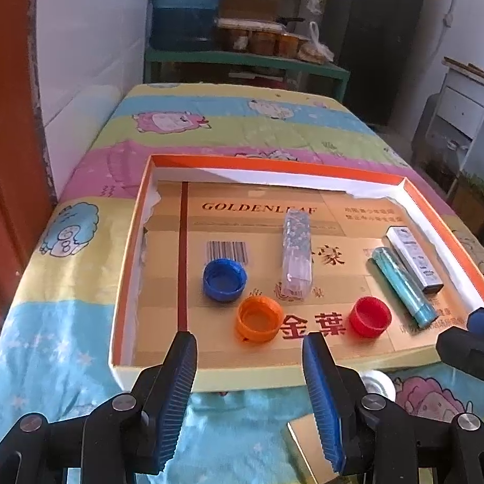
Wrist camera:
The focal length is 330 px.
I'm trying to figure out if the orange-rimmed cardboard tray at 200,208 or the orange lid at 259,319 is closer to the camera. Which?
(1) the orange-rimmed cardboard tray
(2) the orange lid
(2) the orange lid
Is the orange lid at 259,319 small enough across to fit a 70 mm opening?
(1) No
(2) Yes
(2) Yes
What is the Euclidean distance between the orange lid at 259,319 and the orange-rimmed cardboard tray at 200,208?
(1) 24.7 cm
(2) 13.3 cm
(2) 13.3 cm
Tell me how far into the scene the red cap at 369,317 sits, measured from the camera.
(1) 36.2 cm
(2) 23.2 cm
(2) 23.2 cm
